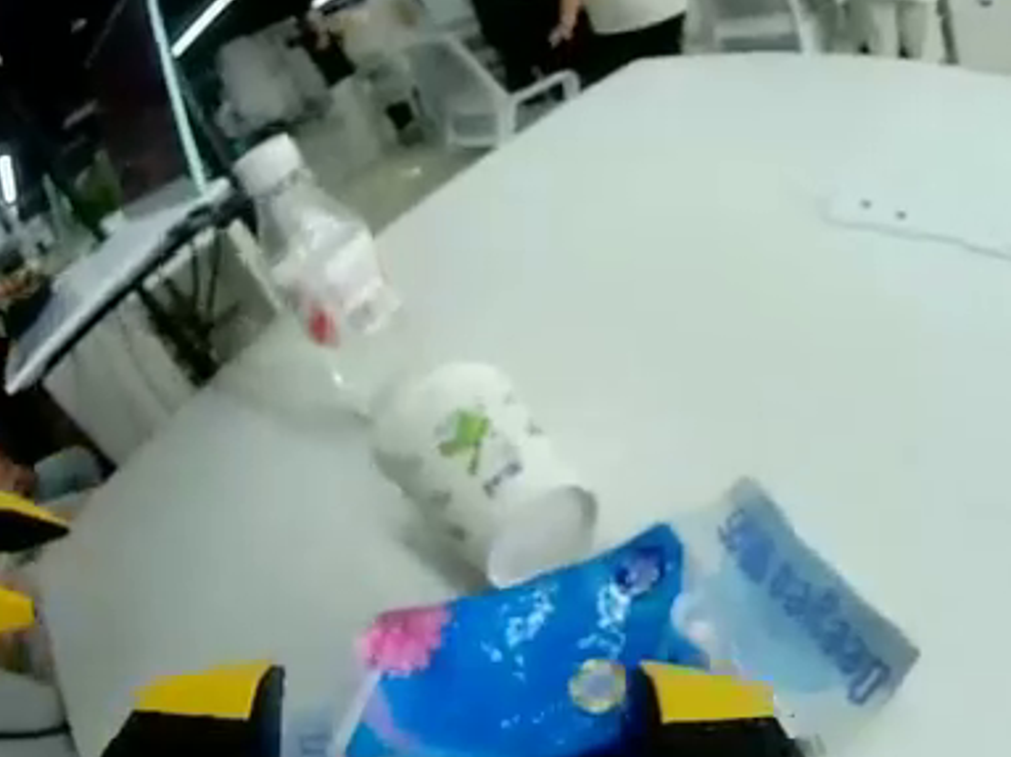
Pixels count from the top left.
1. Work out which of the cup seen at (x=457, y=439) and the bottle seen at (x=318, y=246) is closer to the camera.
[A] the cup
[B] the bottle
A
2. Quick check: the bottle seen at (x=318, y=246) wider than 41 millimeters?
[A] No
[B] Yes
B
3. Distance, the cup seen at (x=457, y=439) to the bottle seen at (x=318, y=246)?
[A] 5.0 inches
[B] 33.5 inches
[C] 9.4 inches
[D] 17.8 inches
A
